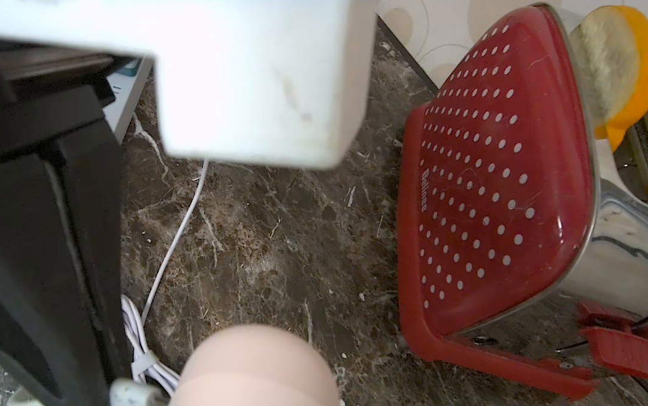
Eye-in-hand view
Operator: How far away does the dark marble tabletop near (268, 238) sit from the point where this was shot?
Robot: 39.7cm.
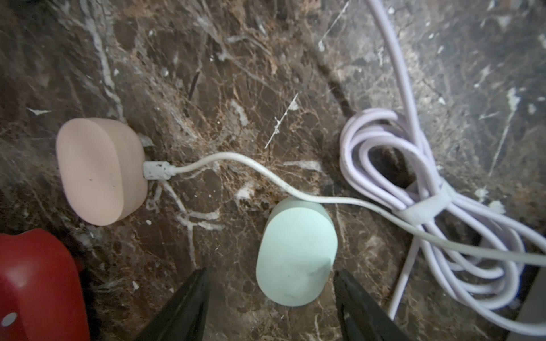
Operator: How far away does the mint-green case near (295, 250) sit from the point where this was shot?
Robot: 10.2cm.
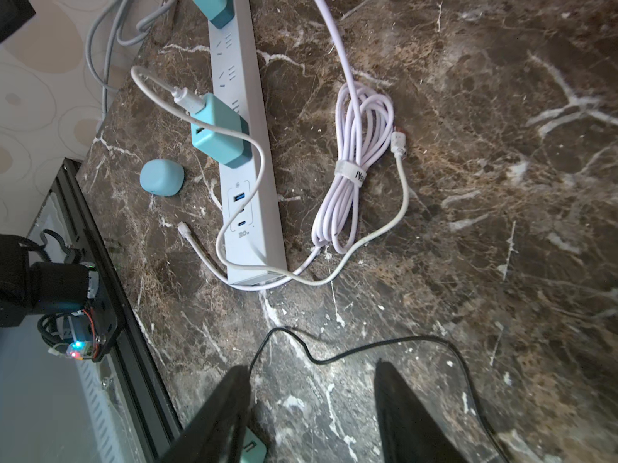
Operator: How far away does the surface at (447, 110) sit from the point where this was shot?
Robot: 19.0cm.
